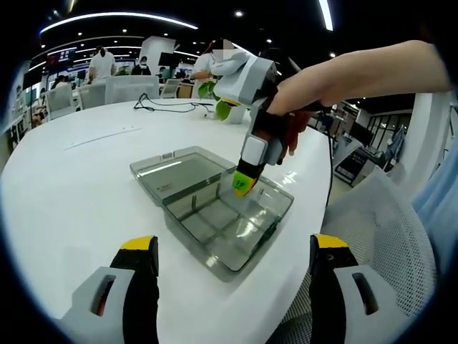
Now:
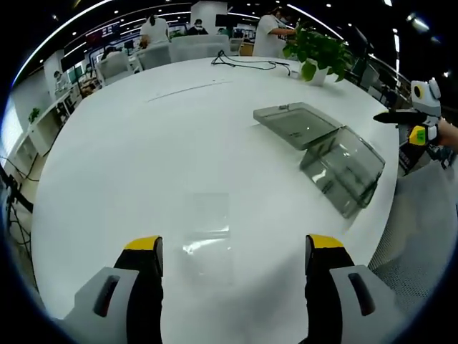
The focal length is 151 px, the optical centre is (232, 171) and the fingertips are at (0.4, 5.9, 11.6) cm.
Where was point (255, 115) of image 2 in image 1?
[131, 169]
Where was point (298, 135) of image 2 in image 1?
[167, 187]
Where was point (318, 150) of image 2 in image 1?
[193, 203]
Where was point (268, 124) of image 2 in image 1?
[140, 179]
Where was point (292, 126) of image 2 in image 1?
[166, 177]
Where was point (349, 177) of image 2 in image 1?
[238, 228]
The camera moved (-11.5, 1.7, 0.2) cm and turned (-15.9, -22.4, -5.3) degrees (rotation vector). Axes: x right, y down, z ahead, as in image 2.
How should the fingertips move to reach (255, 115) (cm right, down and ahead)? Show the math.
Match in image 1: (131, 169)
Lens distortion: too large to triangulate
Depth by eye ≈ 24.7 cm
Right of the camera ≈ 4.0 cm
Down from the camera ≈ -9.7 cm
From the fingertips = (right, down, depth) − fingertips = (4.0, -9.7, 24.7) − (0.4, 5.9, 11.6) = (3.6, -15.6, 13.1) cm
Between the fingers? no
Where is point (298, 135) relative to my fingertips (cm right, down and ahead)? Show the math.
Match in image 1: (167, 187)
Lens distortion: too large to triangulate
Depth by eye ≈ 22.2 cm
Right of the camera ≈ 10.5 cm
Down from the camera ≈ -5.8 cm
From the fingertips = (right, down, depth) − fingertips = (10.5, -5.8, 22.2) − (0.4, 5.9, 11.6) = (10.1, -11.7, 10.6) cm
Between the fingers? no
